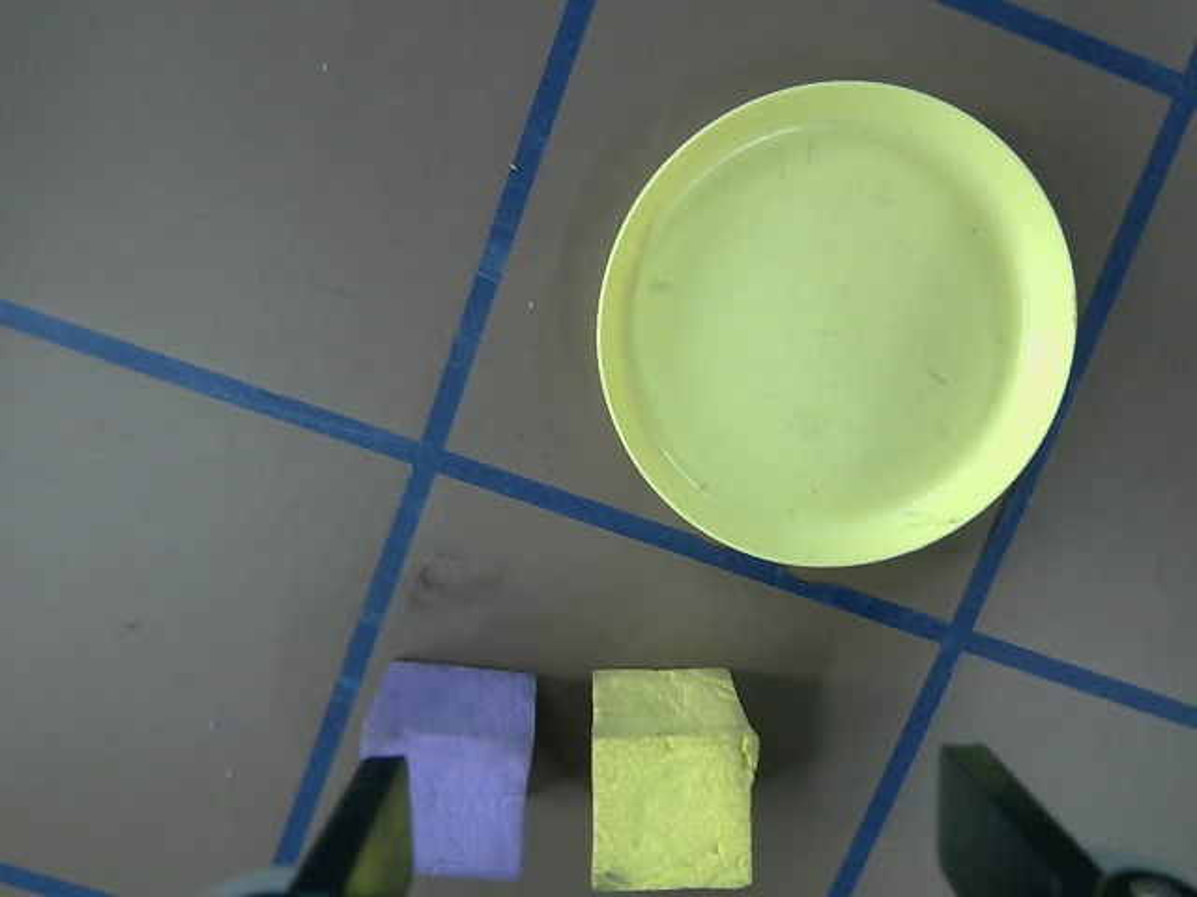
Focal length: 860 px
**Question:** In the photo, is the yellow plate at (836, 307) right or left of the purple block at (459, 720)?
1: left
2: right
**Answer:** 2

**Question:** Would the yellow plate at (836, 307) be too wide to fit between fingers spread 10 inches apart?
1: Yes
2: No
**Answer:** 2

**Question:** Is the purple block at (459, 720) located up or down from the yellow plate at (836, 307), as seen in the picture?
1: down
2: up
**Answer:** 1

